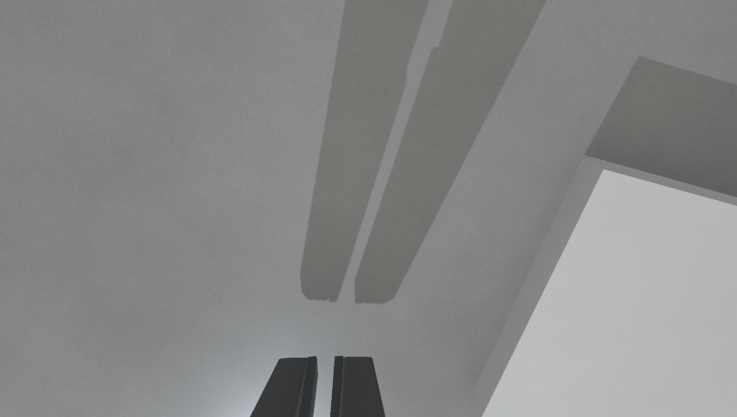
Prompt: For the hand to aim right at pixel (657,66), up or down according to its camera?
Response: up

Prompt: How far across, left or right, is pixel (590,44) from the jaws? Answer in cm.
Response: right 5.5 centimeters

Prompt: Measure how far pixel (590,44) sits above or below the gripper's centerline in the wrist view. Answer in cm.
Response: up 7.5 centimeters

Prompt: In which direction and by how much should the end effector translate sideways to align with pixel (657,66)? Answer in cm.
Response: right 6.9 centimeters

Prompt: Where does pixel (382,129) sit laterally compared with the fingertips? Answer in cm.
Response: right 1.4 centimeters

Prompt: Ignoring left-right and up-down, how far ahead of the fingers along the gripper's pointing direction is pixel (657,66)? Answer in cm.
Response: 0.6 centimeters

